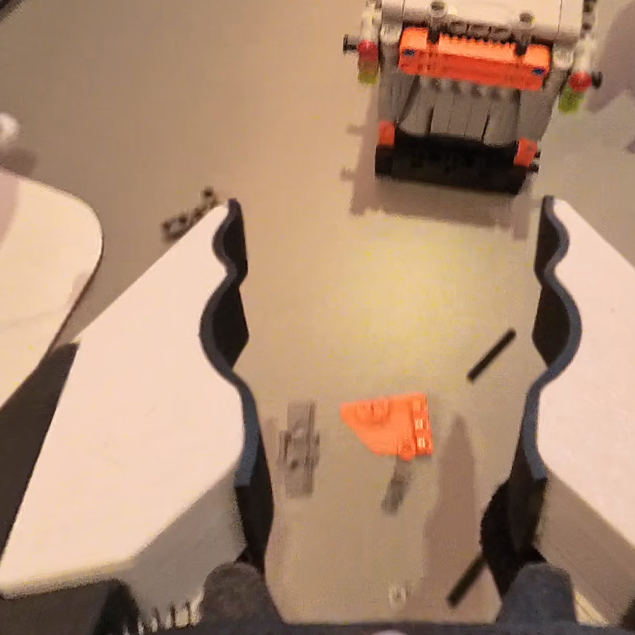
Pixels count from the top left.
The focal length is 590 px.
The z-distance from the camera to the grey table @ [224, 19] is 33.0 centimeters.
Relative to the camera, the spot at [11, 186] is deeper than the grey brick-built cube model @ [482, 19] by 11.7 centimeters.
The distance separating the black axle @ [491, 355] and the grey table @ [224, 19] is roughly 23.9 centimeters.
The camera sees the black axle @ [491, 355] at a depth of 26.8 centimeters.
In terms of distance to the camera, between the spot at [377, 525] and the spot at [605, 356] the larger belongs to the spot at [377, 525].
The spot at [114, 41] sits 33.3 centimeters from the camera.
